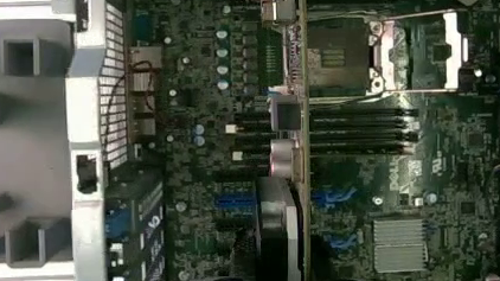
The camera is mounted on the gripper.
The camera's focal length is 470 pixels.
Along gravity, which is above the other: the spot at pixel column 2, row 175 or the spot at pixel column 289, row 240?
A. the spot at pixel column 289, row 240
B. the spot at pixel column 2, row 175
A
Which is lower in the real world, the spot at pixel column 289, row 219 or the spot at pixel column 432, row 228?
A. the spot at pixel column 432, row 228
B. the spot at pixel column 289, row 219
A
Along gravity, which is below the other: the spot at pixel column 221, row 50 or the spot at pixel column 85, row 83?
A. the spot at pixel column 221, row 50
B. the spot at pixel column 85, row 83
A
